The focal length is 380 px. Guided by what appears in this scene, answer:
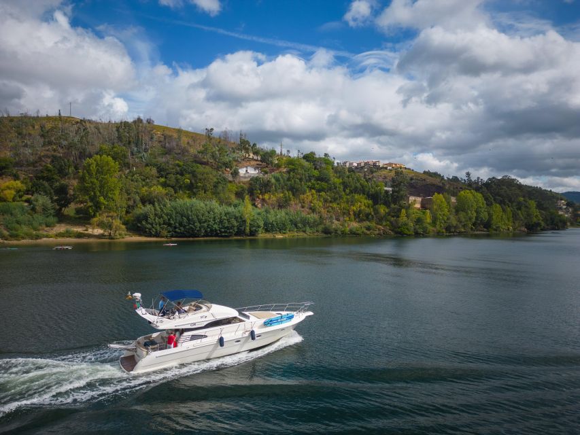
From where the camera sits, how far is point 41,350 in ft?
91.9

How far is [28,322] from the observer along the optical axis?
33.8 metres

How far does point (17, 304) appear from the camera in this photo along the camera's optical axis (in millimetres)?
39406

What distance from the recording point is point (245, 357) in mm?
28250

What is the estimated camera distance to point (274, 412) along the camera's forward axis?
20891 millimetres

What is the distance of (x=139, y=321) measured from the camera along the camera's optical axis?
35062 mm

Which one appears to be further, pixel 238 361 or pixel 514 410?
pixel 238 361

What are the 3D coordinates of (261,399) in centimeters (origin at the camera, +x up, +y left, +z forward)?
(-1051, 165, 2220)

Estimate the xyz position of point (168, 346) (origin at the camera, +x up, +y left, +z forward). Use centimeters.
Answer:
(-879, 831, 2623)

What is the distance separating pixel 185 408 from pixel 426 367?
15.9 meters

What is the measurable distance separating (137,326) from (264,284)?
19891 millimetres

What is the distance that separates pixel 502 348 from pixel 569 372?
4495 mm

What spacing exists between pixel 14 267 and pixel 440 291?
205ft

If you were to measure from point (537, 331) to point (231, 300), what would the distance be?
29259mm

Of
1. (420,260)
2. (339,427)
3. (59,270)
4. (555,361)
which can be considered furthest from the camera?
(420,260)

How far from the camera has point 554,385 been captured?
23.8 metres

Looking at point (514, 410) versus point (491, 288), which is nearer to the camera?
point (514, 410)

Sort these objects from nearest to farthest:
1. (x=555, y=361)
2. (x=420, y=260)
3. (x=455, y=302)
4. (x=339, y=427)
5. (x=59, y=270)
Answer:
(x=339, y=427) → (x=555, y=361) → (x=455, y=302) → (x=59, y=270) → (x=420, y=260)

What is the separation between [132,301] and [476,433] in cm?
3412

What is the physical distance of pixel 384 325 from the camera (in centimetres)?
3472

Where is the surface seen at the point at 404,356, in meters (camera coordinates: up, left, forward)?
(-10.08, -8.28, 27.88)

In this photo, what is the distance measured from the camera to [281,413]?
20.8 metres

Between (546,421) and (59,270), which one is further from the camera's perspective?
(59,270)
